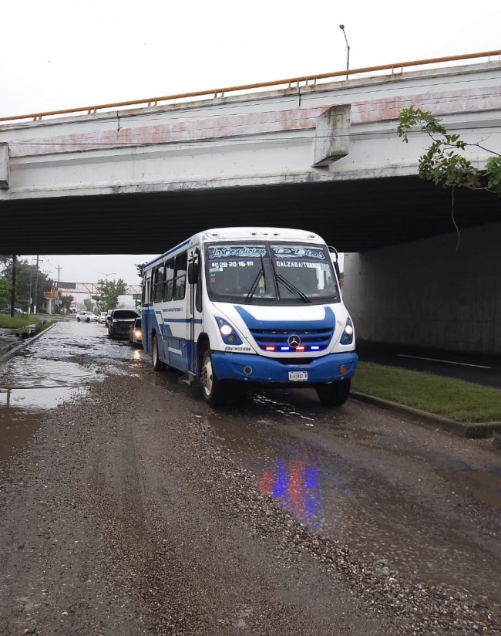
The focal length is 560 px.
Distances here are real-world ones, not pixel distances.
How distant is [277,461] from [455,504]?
1913mm

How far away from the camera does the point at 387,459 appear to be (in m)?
6.24

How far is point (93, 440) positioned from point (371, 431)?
3693 mm

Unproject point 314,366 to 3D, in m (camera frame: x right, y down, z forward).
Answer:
(0.95, 0.71, 8.23)

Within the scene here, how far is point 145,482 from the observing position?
5.26 meters

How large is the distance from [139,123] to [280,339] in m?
12.6

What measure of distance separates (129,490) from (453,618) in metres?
2.97

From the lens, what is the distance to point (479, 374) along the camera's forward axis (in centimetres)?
1378

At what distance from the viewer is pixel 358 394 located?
10.3m

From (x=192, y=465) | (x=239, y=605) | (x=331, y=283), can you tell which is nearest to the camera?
(x=239, y=605)

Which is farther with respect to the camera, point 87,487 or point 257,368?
point 257,368

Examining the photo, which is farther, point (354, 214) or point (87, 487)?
point (354, 214)

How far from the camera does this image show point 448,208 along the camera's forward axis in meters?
18.6

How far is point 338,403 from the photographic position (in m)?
9.30

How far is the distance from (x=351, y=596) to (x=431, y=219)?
64.0ft

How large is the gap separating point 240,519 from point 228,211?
54.5ft

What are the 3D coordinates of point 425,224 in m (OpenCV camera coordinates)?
(7.00, -3.71, 22.17)

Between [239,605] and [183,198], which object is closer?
[239,605]

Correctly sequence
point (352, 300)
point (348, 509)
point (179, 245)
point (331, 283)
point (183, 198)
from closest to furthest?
1. point (348, 509)
2. point (331, 283)
3. point (179, 245)
4. point (183, 198)
5. point (352, 300)

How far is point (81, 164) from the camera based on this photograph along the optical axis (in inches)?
707

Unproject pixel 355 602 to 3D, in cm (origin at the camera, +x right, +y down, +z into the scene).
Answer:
(60, 161, 315)

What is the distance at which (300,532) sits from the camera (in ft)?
13.5

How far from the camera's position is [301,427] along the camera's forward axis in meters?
7.77
